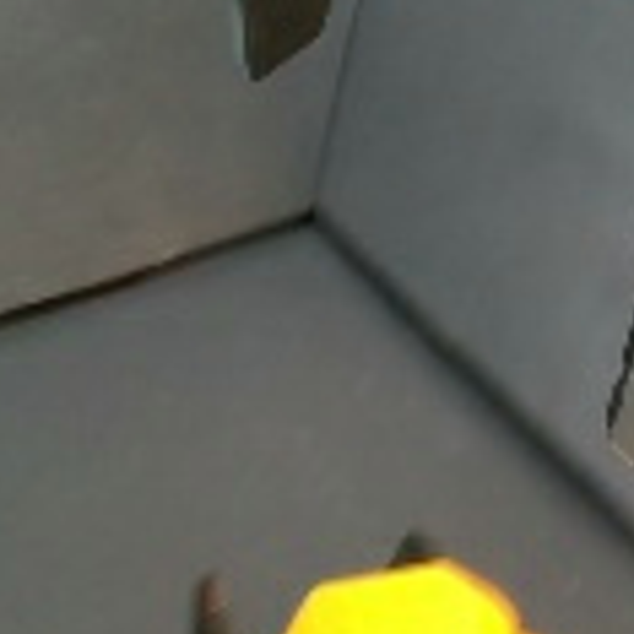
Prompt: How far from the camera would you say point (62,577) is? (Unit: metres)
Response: approximately 0.337 m

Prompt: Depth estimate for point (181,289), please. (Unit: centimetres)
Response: approximately 47.4 cm

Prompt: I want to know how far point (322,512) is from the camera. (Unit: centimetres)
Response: approximately 38.0 cm

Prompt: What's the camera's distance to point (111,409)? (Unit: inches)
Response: approximately 15.9 in

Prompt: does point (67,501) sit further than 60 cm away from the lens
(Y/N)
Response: N

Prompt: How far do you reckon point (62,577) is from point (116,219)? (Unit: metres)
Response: approximately 0.168 m

